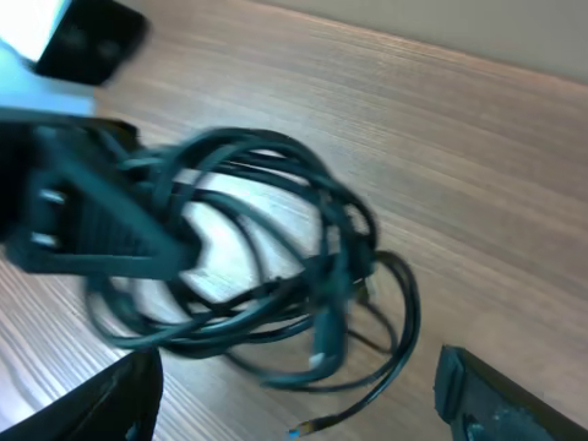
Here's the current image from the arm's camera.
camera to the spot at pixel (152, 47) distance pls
about 647 mm
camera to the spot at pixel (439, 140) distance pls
about 453 mm
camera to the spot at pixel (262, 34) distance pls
about 593 mm
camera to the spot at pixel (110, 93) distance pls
about 630 mm
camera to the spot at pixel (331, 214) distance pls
about 166 mm
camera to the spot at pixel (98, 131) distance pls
about 188 mm
